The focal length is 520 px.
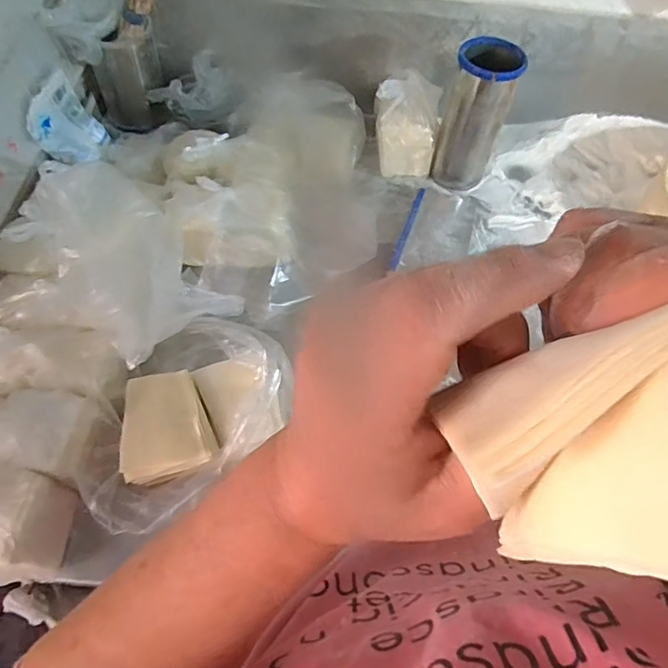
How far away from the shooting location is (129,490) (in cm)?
53.9

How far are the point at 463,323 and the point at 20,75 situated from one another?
2.605 ft

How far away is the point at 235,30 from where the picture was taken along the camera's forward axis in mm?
833

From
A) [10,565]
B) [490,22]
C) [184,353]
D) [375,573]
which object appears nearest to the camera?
[375,573]

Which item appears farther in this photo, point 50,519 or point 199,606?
point 50,519

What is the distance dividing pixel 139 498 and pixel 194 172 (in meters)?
0.43

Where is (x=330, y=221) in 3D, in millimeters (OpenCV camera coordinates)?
(-5, -167, 783)

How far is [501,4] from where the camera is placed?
2.569 ft

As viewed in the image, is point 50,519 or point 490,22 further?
point 490,22

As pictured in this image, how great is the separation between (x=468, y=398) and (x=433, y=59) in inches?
33.43

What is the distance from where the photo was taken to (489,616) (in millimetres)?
206

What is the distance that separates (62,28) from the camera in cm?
73.2

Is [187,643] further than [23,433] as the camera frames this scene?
No

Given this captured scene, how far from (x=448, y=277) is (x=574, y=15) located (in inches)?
34.75

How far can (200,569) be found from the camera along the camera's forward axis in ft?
0.68

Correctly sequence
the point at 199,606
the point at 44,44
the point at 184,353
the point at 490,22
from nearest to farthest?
the point at 199,606 → the point at 184,353 → the point at 44,44 → the point at 490,22

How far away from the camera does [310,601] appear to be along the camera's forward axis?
1.022ft

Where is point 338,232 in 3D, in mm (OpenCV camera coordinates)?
(7, -148, 765)

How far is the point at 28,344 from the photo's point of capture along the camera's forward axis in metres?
0.54

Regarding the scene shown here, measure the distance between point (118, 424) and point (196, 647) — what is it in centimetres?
37.9

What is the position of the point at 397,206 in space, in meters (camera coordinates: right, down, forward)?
(0.101, -0.201, 0.825)

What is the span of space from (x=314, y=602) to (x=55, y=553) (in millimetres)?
331

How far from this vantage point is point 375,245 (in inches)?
29.64
